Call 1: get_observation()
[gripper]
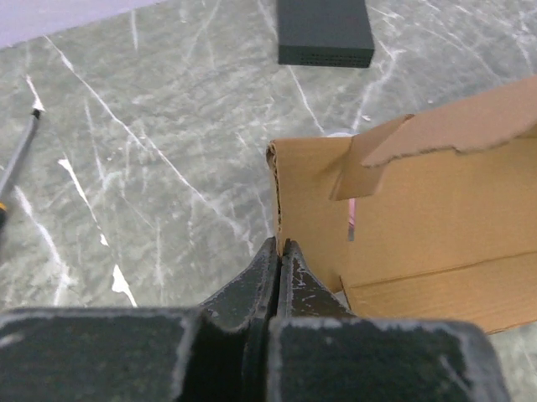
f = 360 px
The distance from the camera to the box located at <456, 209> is 215 mm.
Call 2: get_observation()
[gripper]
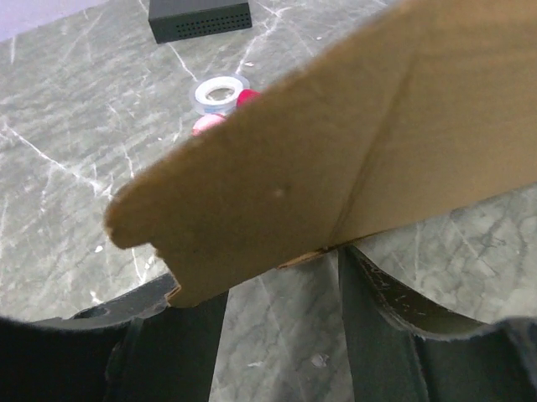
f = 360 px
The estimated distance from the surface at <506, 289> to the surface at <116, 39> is 419 mm.
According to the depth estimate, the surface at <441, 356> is 45 mm from the camera.
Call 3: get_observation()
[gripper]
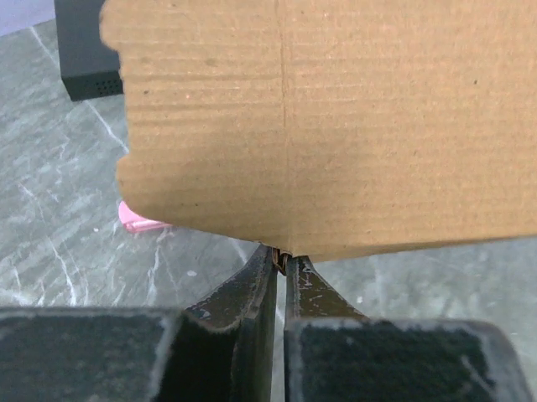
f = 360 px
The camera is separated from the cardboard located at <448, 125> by 109 mm.
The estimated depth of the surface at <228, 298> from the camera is 87 mm.
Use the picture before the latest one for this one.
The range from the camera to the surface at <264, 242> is 80 mm.
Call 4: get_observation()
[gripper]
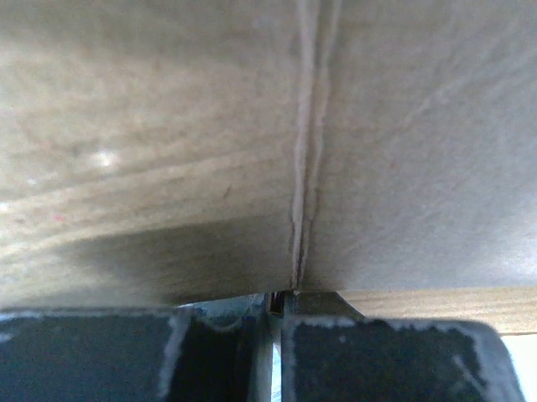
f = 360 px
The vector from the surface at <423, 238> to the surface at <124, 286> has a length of 66 mm.
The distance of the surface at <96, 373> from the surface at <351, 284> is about 67 mm.
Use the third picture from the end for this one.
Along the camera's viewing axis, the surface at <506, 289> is 174 mm out.
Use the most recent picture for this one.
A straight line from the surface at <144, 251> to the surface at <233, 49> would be 46 mm long.
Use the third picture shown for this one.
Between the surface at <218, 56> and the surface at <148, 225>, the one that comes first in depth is the surface at <218, 56>.
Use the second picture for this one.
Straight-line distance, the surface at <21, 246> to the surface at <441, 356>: 257 mm.
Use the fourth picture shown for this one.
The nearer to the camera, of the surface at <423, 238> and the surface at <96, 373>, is the surface at <96, 373>.
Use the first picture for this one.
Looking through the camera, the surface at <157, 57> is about 384 mm away.
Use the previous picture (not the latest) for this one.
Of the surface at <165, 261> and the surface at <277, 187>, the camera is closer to the surface at <277, 187>.
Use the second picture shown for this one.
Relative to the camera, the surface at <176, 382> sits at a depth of 86 mm.
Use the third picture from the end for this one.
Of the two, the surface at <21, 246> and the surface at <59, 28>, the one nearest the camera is the surface at <21, 246>.
